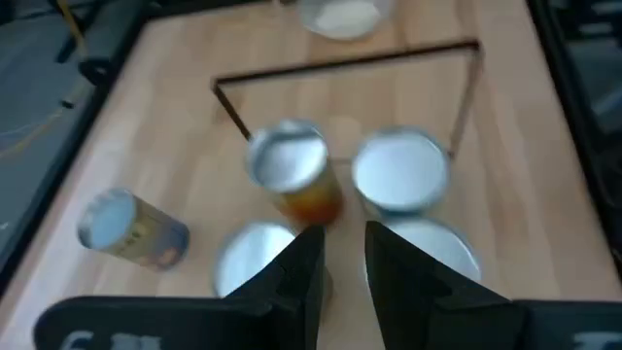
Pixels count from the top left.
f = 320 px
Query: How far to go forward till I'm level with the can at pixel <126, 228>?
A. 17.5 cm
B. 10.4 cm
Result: A
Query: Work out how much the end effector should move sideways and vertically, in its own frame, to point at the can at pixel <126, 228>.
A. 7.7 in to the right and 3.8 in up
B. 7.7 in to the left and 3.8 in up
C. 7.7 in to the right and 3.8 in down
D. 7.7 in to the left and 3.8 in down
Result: D
